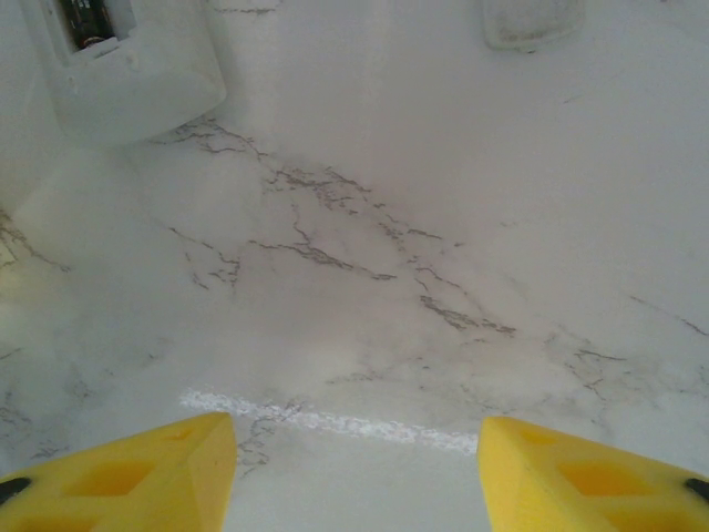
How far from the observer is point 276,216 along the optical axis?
13.7cm

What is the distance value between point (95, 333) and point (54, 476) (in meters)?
0.099

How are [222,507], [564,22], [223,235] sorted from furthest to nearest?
[223,235], [564,22], [222,507]

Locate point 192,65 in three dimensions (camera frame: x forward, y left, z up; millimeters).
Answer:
(116, 43, 54)

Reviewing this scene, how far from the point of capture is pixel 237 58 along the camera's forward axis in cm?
13.3

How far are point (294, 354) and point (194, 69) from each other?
0.088 meters

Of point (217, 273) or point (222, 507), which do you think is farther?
point (217, 273)

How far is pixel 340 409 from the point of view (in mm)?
142

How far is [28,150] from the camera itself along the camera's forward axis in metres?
0.147

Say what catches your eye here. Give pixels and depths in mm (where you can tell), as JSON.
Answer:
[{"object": "white remote control", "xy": [144, 72], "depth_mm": 114}, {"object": "dark battery", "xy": [89, 17]}]

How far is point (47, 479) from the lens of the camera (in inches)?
2.51

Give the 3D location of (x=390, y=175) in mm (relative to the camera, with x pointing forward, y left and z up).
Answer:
(130, -11, 28)

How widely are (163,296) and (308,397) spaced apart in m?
0.059

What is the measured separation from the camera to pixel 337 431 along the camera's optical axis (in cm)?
14.3

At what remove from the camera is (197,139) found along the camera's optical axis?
0.453 ft

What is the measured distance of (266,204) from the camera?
0.450 ft

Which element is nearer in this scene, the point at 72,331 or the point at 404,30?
the point at 404,30

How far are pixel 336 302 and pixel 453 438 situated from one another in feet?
0.187
